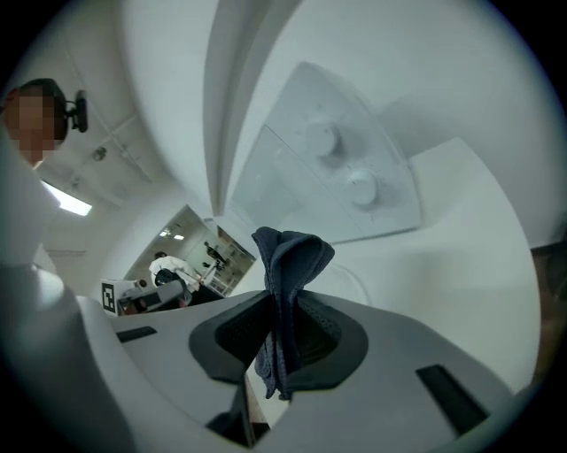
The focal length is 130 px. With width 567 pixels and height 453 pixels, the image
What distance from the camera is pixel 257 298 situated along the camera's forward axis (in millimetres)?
86

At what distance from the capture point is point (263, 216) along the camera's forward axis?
369 millimetres

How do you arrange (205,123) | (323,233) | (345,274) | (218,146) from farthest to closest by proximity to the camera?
(218,146) > (205,123) > (323,233) > (345,274)

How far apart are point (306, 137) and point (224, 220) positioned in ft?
9.502

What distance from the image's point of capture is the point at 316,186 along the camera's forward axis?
199 mm

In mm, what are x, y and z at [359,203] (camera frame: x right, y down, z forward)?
(112, -30, 180)

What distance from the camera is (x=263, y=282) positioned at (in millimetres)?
456

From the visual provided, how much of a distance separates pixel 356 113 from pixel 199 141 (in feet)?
3.326

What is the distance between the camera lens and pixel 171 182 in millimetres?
2440

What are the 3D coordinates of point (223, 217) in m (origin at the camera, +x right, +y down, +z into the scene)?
(-1.245, -0.135, 2.671)

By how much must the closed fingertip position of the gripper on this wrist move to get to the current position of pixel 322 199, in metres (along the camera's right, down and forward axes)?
(0.073, -0.093, 0.108)

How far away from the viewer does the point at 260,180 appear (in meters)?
0.255

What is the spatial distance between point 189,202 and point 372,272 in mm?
3337

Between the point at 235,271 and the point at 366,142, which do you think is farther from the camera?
the point at 235,271

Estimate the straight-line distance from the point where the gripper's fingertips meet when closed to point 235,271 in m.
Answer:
5.100

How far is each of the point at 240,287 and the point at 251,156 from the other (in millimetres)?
561

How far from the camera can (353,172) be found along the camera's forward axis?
0.494 ft

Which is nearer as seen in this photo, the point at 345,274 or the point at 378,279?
the point at 378,279

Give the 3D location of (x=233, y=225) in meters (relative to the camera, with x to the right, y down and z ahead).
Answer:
(-1.030, 0.032, 2.682)

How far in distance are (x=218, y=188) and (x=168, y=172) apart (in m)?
1.879

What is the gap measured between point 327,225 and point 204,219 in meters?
3.237

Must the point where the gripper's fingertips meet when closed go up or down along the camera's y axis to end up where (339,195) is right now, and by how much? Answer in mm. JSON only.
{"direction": "up", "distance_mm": 95}

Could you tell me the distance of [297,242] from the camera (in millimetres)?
101

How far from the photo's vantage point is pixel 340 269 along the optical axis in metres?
0.240

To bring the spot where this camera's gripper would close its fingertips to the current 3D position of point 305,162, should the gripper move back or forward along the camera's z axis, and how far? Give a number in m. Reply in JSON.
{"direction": "forward", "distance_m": 0.070}

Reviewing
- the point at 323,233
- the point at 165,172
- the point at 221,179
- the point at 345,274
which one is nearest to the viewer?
the point at 345,274

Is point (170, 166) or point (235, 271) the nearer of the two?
point (170, 166)
